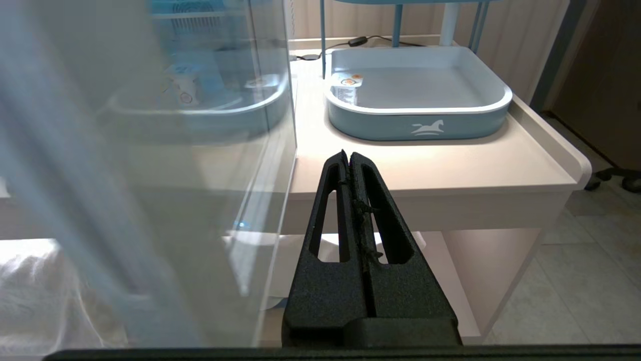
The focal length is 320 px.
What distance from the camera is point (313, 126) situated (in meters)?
0.618

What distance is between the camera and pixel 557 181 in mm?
485

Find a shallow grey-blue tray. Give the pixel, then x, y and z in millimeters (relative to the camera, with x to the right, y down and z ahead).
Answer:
(420, 123), at (167, -100, 551)

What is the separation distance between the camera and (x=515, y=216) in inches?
20.85

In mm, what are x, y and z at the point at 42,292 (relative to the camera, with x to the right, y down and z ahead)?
(-685, 270, 794)

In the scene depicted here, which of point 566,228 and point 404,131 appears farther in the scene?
point 566,228

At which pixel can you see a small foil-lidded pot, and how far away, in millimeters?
(347,86), 613 millimeters

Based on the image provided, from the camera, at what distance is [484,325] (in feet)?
2.544

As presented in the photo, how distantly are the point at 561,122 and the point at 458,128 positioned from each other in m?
2.206

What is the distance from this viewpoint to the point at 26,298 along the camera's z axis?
80.3 cm

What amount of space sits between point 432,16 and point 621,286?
1.326 metres

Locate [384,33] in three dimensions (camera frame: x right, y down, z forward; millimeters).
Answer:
(195, -458, 1006)

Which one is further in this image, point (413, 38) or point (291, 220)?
point (413, 38)

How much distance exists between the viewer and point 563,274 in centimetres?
136.6

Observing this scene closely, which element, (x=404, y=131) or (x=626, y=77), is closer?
(x=404, y=131)

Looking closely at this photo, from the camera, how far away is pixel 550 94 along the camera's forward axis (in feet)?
7.496

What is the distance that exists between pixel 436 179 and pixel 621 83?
2.052m

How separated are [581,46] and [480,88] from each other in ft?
6.452

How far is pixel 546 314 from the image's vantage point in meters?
1.247
